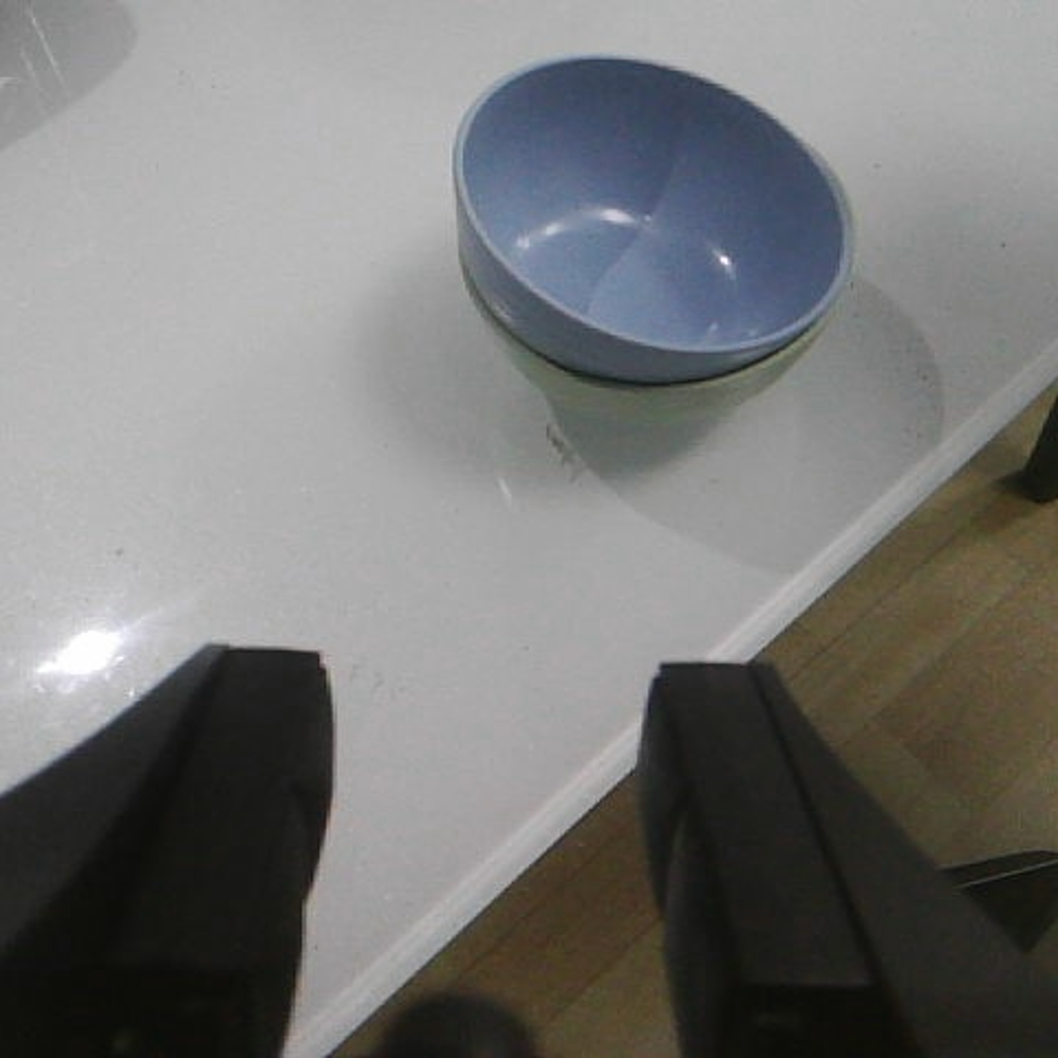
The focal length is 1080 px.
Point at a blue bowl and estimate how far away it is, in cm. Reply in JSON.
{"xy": [657, 236], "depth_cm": 41.3}
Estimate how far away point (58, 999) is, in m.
0.073
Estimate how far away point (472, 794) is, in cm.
33.3
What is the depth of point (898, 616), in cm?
108.4
